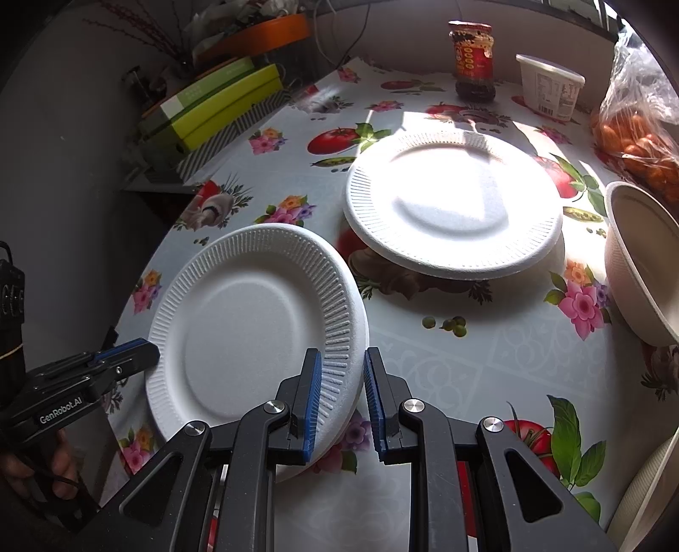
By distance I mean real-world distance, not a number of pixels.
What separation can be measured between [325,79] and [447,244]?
42.2cm

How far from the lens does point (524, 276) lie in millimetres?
137

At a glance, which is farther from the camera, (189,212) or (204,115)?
(204,115)

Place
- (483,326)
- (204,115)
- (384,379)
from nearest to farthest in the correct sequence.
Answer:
1. (384,379)
2. (483,326)
3. (204,115)

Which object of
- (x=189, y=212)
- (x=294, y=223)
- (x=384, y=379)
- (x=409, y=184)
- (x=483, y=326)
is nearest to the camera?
(x=384, y=379)

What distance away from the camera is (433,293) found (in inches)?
5.93

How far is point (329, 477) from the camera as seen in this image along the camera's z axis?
0.366ft

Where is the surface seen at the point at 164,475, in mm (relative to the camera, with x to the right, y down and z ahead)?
(-52, 55, 49)

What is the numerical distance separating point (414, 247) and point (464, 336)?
0.203 feet

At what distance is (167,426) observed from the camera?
0.428 ft

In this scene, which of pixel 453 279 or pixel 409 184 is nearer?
pixel 453 279

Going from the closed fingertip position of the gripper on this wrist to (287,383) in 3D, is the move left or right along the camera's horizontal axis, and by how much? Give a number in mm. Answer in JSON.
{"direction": "left", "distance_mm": 22}

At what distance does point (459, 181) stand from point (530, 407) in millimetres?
174

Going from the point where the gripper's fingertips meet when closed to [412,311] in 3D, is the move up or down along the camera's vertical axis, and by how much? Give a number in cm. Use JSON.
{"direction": "up", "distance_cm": 2.3}

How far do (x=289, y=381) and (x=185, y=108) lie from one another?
513 millimetres

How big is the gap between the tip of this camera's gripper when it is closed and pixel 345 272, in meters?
0.047

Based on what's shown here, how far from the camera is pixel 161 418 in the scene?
0.441 ft

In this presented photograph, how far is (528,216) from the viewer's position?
0.485 ft

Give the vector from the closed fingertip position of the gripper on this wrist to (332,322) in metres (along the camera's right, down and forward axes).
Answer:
(-0.005, -0.019, 0.007)

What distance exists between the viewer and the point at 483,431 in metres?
0.065

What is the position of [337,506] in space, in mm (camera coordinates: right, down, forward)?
(-1, 113, 101)

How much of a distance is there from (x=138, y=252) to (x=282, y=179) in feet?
3.039

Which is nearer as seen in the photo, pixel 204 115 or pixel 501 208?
pixel 501 208

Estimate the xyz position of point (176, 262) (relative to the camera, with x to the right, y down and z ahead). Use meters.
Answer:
(-0.180, -0.030, 0.250)

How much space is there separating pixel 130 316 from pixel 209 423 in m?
0.188

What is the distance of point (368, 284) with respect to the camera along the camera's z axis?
16.7 cm

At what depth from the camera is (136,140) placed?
1.969 feet
